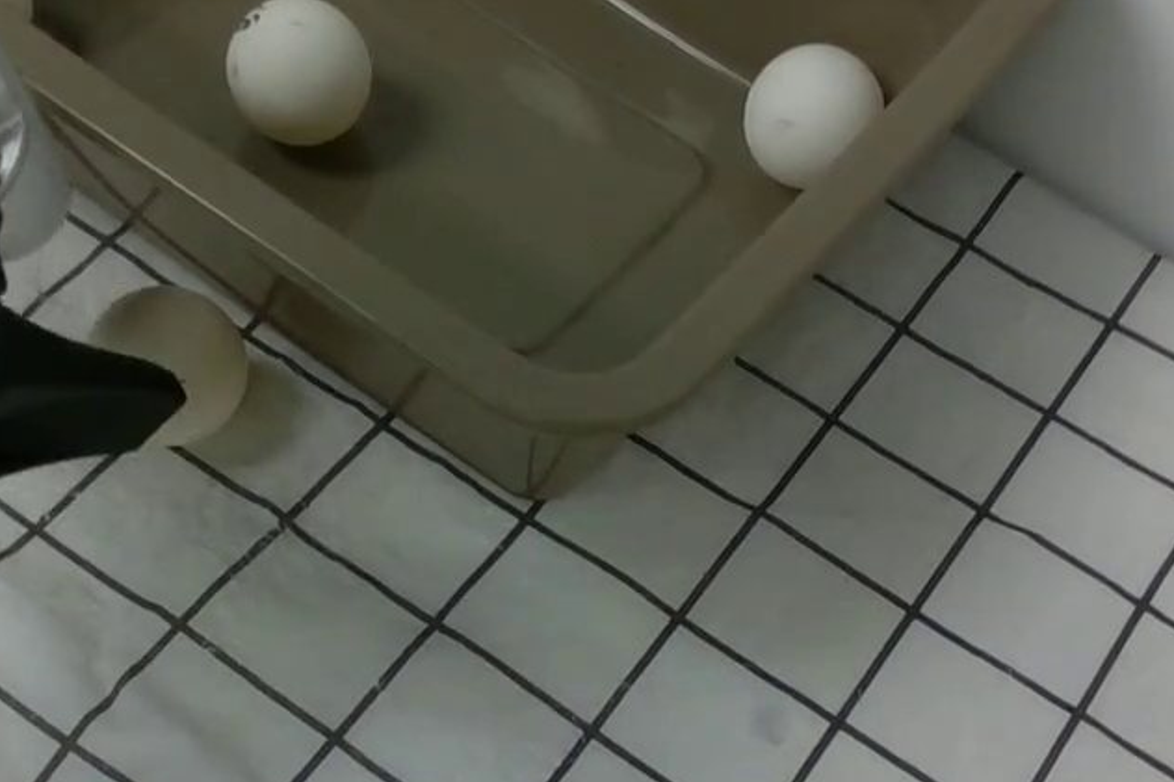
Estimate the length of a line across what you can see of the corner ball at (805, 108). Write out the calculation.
Actual size: about 3.9 cm
Opposite edges: (756, 163), (854, 56)
Size in the image = sqrt((854 - 756)^2 + (163 - 56)^2) = 145 px
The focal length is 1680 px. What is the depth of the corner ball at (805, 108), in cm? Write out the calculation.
Depth = focal length * actual size / size in the image = 1680 * 3.9 / 145 = 45.2 cm
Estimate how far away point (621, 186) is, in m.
0.499
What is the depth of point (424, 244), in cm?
48.0
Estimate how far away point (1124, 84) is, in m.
0.476
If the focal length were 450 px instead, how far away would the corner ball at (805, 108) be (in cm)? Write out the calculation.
Depth = focal length * actual size / size in the image = 450 * 3.9 / 145 = 12.1 cm
